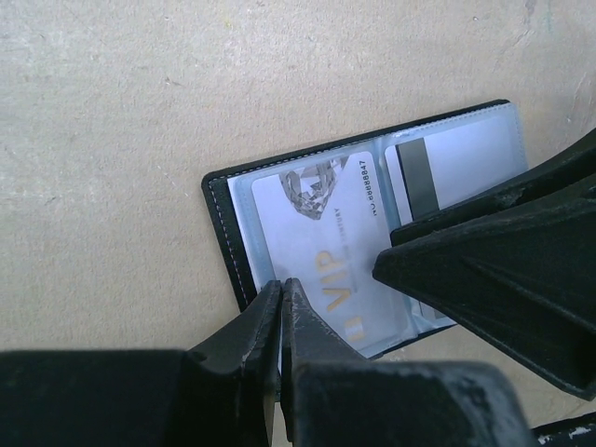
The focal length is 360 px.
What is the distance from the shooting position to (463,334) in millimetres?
191

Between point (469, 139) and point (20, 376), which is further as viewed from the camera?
point (469, 139)

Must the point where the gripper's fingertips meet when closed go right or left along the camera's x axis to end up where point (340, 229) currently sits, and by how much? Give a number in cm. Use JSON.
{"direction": "right", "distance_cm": 2.4}

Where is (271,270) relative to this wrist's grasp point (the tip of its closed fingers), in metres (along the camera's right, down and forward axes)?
(-0.005, -0.007, 0.003)

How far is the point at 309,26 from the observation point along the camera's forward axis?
0.156 m

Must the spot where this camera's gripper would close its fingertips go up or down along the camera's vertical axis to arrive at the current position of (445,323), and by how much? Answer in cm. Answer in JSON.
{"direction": "down", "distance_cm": 2.4}

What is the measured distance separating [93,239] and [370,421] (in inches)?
5.48

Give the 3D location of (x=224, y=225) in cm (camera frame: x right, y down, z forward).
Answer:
(-3.1, 0.0, 14.7)

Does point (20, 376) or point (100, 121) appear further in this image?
point (100, 121)

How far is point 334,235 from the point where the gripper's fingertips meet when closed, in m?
0.032

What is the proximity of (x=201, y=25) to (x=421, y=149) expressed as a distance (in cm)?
10.7

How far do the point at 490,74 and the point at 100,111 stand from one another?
0.183 m

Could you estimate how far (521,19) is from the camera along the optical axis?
18.8 centimetres

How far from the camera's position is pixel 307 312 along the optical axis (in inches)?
4.07

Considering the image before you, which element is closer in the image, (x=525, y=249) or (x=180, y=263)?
(x=525, y=249)

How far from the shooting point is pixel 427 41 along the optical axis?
6.82 inches

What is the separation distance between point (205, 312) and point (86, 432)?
0.128 m

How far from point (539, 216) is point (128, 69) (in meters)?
0.152

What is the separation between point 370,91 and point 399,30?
3.3 cm

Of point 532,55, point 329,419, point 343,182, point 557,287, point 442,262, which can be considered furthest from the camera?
point 532,55

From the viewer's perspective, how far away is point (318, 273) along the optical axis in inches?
6.15

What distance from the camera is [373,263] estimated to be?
16.3 cm

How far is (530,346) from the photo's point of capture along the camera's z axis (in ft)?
0.406

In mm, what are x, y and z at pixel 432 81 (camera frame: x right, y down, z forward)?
(63, -71, 175)

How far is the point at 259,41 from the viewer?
0.494ft

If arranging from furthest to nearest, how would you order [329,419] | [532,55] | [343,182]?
[532,55] → [343,182] → [329,419]

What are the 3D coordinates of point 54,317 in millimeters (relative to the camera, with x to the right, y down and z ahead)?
(-94, 34, 136)
